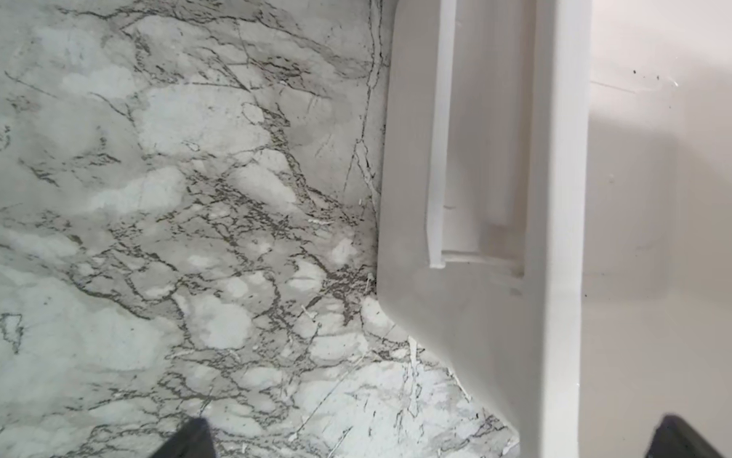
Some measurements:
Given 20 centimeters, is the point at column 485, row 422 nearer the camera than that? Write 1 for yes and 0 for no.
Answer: 0
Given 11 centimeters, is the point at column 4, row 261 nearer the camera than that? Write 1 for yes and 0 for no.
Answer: 0
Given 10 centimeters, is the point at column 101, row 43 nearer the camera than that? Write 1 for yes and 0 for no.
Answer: 0
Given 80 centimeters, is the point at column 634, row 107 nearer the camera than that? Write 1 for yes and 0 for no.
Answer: 1
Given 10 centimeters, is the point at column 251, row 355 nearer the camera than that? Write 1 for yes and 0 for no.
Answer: 0
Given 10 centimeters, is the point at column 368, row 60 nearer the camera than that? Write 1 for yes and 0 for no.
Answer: 0
